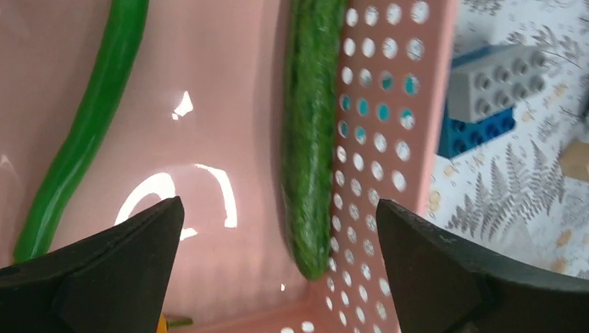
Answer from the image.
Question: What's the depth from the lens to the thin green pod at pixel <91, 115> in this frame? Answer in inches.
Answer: 6.4

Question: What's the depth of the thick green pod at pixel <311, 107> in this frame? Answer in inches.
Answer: 7.4

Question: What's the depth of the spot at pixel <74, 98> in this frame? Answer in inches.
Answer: 6.5

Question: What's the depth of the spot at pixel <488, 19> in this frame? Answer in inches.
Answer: 10.3

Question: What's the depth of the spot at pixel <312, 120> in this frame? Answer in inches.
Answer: 7.5

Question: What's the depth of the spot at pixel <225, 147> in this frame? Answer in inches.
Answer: 8.0

